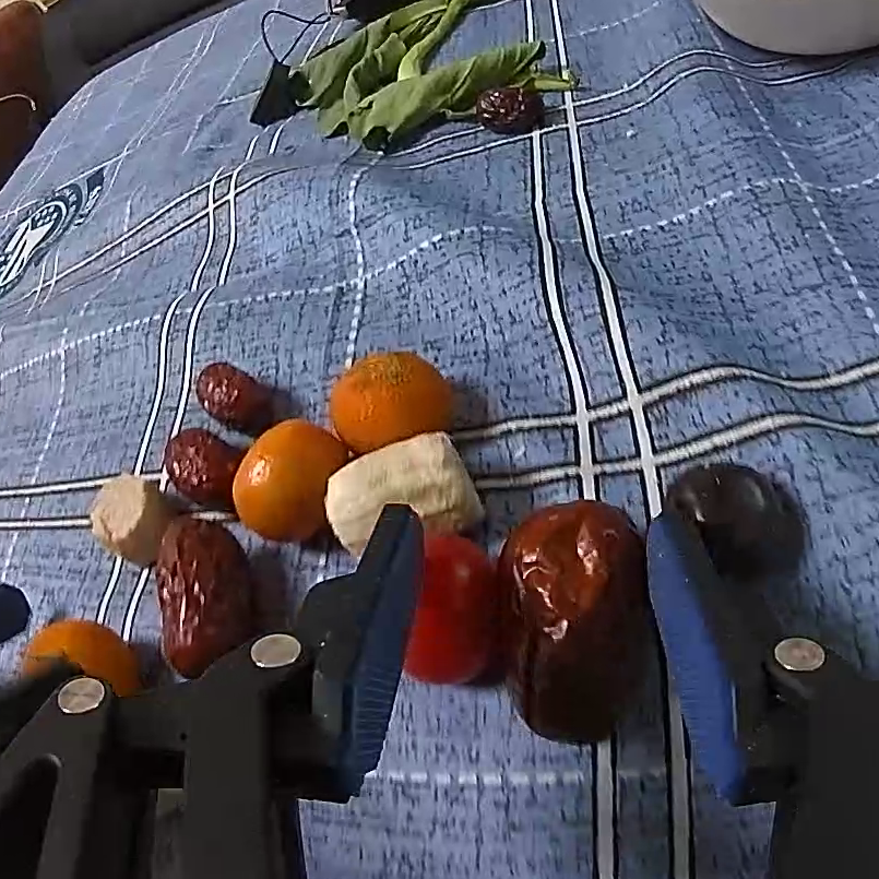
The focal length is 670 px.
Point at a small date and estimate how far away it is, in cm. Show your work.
Location: (509, 108)
Endpoints: (475, 110), (543, 110)
Size in the image = 543 - 475 = 68 px
Physical size ≈ 2.7 cm
Distance from the camera = focal length × physical size / size in the image = 670 × 2.7 / 68 = 26.6 cm
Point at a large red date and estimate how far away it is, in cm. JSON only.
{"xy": [574, 618], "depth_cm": 11.2}
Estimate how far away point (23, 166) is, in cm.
50.0
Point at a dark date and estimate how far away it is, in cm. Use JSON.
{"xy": [733, 514], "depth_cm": 12.5}
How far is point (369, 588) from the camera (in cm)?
9.0
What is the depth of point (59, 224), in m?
0.37
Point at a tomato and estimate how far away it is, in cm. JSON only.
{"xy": [449, 624], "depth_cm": 12.1}
